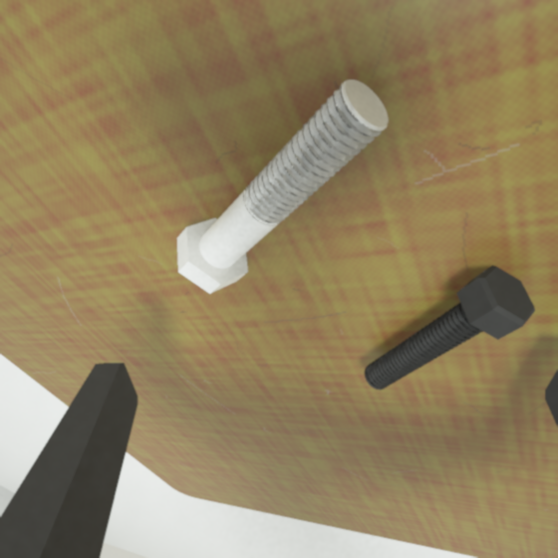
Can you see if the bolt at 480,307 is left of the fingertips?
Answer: no
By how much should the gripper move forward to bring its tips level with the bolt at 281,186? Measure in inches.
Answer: About 0.4 in.
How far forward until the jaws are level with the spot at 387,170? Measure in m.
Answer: Approximately 0.017 m.
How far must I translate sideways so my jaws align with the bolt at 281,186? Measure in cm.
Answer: It's 1.3 cm to the left.
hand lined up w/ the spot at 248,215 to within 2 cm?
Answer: no
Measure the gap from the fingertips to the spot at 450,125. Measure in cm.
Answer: The fingertips are 5.6 cm from the spot at 450,125.
